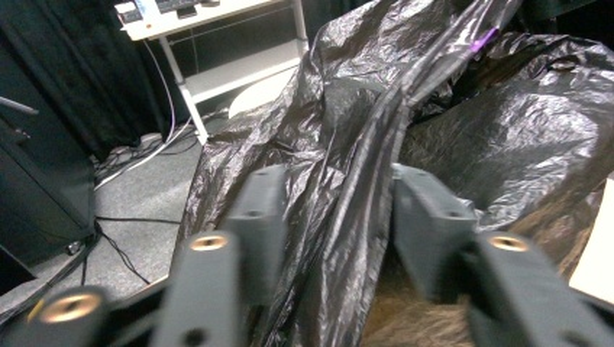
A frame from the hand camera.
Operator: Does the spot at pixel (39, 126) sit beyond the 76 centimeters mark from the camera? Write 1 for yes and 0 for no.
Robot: 1
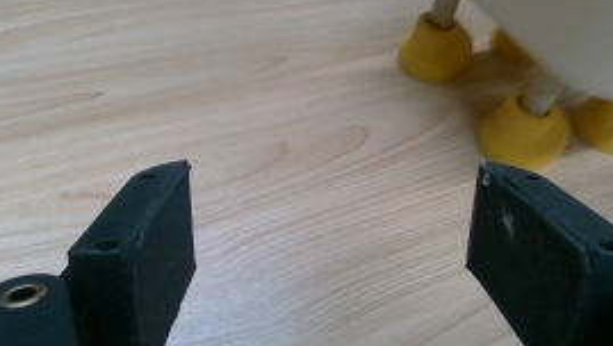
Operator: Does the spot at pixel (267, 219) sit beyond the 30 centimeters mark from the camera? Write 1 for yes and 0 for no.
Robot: 0
